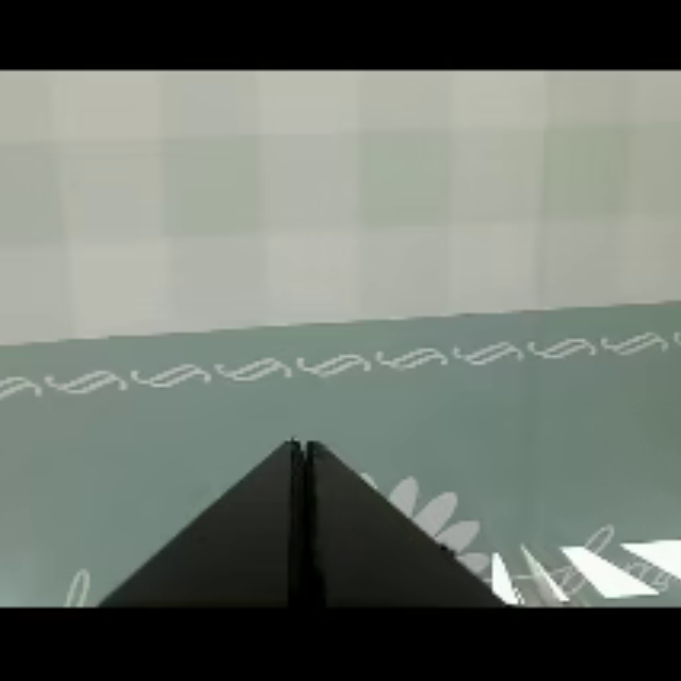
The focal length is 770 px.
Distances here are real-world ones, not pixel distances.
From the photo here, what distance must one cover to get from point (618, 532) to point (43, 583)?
0.895ft

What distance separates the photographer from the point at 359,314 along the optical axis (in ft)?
1.090

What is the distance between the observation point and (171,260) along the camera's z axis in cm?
31.3

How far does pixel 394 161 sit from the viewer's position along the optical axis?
0.319m

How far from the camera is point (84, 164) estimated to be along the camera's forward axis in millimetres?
297

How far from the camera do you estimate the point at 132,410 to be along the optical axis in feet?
1.066

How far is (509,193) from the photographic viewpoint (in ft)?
1.085

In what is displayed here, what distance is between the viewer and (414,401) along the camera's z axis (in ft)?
1.135

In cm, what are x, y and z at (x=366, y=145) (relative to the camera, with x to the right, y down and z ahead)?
(1.0, -8.0, 31.6)

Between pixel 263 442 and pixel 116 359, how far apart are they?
7.3cm

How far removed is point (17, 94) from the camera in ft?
0.937

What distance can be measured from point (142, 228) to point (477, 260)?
0.142 meters

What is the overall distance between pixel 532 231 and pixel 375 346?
84 millimetres

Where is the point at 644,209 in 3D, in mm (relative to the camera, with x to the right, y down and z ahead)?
(133, -58, 343)

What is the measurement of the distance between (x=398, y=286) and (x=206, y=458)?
0.370ft

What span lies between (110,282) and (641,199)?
9.08 inches

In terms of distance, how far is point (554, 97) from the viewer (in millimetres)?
325

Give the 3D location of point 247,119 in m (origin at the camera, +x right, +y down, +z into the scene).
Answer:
(-0.037, -0.088, 0.305)
